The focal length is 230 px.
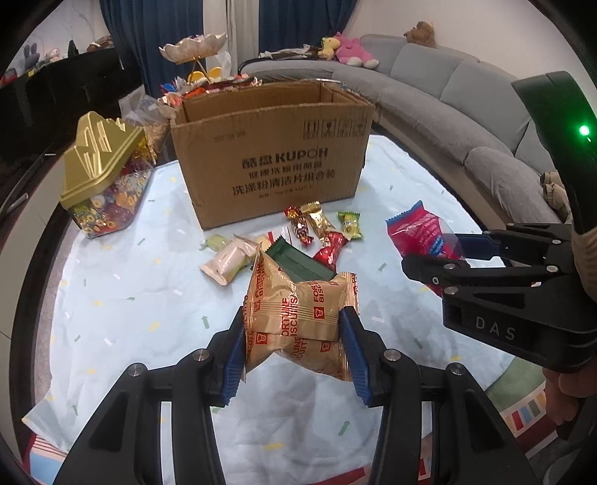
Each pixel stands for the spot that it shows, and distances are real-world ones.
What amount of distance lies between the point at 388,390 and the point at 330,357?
1.85 inches

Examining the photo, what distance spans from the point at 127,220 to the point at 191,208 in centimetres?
11.8

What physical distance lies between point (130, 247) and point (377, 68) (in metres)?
2.46

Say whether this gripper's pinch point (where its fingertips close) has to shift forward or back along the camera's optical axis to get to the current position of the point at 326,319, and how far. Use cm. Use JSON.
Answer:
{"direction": "back", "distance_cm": 2.7}

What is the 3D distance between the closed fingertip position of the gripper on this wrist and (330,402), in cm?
11.0

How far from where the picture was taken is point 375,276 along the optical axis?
254 millimetres

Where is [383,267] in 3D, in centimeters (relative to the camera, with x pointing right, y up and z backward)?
(10.5, -1.7, -26.1)

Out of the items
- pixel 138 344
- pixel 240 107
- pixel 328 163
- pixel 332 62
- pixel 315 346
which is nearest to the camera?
pixel 315 346

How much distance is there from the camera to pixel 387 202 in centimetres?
33.4

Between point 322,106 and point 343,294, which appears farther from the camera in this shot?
point 322,106

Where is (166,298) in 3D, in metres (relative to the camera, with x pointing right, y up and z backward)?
(-0.148, -0.052, -0.230)

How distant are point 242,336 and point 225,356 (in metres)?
0.02

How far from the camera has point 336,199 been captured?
32.9 cm

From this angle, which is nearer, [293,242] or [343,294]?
[343,294]

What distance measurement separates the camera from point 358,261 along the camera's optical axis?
266 millimetres

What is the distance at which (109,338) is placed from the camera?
19.0 cm

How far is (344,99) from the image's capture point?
0.27 metres

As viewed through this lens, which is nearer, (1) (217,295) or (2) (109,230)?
(1) (217,295)

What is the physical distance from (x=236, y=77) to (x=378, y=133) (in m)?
1.15

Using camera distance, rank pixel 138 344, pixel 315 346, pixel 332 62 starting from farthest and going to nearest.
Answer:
pixel 332 62 → pixel 138 344 → pixel 315 346

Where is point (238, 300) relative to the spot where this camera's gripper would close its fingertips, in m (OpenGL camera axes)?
(-0.060, -0.015, -0.102)

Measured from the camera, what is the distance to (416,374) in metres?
0.06

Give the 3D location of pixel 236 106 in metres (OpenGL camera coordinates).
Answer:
(-0.092, 0.226, -0.292)

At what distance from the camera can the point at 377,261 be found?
266mm

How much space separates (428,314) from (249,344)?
0.22 m

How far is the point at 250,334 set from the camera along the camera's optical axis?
3.65 inches

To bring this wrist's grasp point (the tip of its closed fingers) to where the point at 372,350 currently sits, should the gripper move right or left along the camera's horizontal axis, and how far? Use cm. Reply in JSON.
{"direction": "right", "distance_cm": 2.8}
